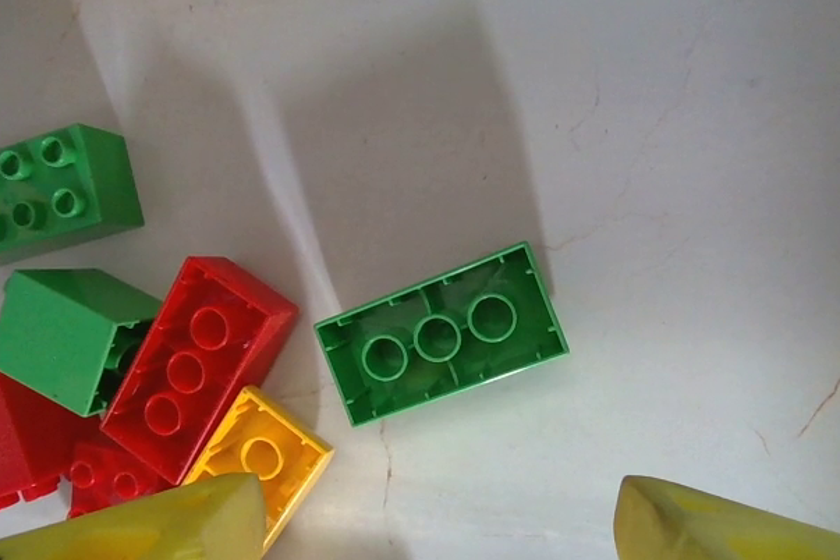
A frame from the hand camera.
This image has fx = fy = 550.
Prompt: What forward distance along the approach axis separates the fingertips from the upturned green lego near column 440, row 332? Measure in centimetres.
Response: around 6.3 centimetres

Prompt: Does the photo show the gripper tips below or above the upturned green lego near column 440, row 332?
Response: below

